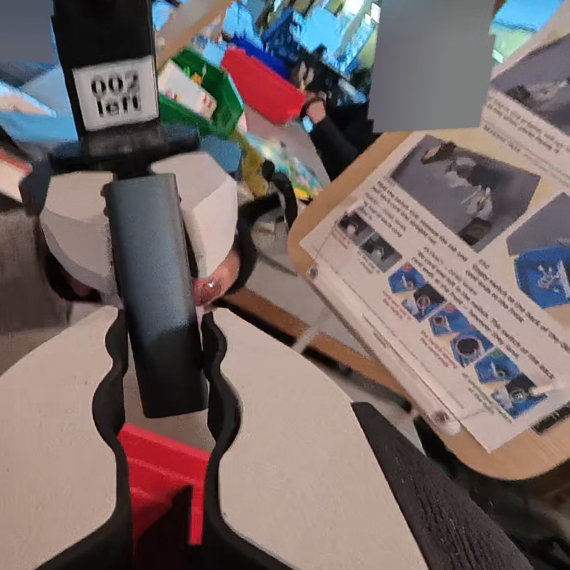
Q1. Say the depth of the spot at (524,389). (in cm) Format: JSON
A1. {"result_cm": 48.6}

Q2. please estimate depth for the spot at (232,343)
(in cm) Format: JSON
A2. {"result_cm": 11.0}

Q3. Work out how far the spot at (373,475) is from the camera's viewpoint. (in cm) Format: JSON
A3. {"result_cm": 8.1}

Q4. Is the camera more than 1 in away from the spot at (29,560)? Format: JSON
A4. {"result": true}

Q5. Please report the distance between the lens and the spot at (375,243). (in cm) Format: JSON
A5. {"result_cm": 57.2}

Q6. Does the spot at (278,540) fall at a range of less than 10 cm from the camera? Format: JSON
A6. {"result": true}

